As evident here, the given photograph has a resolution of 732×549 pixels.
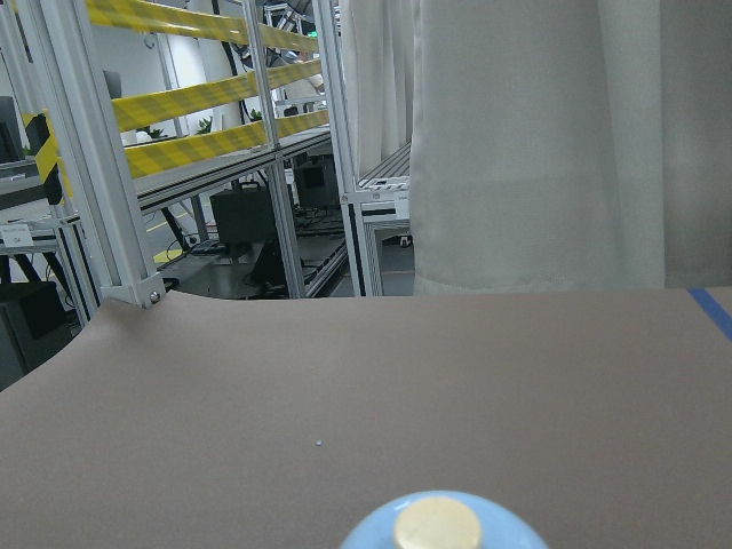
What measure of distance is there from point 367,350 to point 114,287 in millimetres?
208

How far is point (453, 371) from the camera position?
0.280m

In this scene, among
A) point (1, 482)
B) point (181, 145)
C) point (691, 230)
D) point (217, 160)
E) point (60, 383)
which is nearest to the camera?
point (1, 482)

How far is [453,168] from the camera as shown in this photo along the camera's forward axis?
895mm

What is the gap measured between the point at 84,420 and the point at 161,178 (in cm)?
132.0

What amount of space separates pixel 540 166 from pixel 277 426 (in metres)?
0.750

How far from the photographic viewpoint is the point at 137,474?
0.235 meters

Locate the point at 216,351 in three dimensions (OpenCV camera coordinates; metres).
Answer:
(-0.095, 0.048, 0.338)

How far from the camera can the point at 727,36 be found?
780mm

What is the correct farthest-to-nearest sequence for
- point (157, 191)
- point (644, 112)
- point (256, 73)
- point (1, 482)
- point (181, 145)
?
point (256, 73) > point (181, 145) > point (157, 191) > point (644, 112) > point (1, 482)

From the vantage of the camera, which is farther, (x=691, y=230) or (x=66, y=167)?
(x=691, y=230)

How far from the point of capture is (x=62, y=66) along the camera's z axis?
1.142 feet

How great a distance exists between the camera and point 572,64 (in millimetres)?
817

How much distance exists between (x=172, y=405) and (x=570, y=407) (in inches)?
7.92

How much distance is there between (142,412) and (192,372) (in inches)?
1.64

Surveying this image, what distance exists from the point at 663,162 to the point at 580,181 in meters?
0.127

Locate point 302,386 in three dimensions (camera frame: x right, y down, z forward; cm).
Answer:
(-3.4, 5.9, 28.7)

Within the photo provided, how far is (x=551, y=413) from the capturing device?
0.236 m

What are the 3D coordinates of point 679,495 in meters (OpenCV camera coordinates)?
(0.108, 0.076, 0.182)

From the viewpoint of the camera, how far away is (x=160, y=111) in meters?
1.485

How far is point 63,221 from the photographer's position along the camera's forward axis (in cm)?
113.1

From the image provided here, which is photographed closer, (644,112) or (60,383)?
(60,383)

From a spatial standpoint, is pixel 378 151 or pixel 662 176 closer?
pixel 662 176
